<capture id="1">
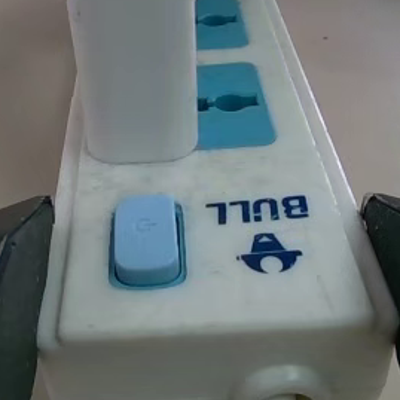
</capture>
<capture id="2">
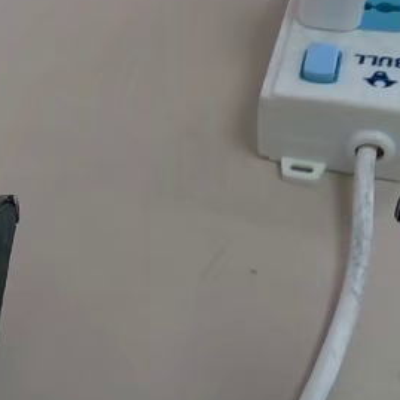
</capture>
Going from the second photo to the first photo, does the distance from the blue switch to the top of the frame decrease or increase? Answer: increase
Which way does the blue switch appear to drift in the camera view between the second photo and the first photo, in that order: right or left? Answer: left
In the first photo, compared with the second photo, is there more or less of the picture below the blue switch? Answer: less
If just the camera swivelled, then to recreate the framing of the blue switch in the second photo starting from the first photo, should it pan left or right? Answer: left
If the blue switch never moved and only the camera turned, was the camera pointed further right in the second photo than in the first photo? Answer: no
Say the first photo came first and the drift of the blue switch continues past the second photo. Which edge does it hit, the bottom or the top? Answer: the top
